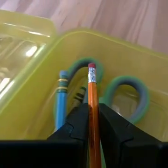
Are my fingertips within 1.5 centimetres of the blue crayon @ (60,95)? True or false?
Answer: false
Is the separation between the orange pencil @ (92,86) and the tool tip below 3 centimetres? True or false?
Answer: true
